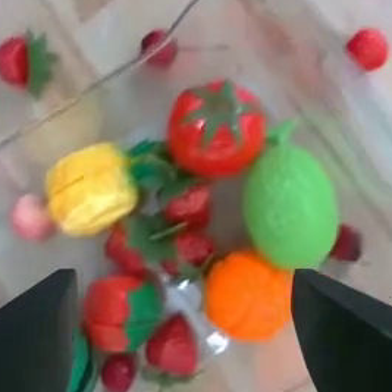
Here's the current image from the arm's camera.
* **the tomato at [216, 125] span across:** 5.3 centimetres
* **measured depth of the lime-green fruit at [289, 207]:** 24.9 centimetres
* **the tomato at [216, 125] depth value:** 24.8 centimetres
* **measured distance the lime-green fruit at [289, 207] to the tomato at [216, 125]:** 5.7 centimetres
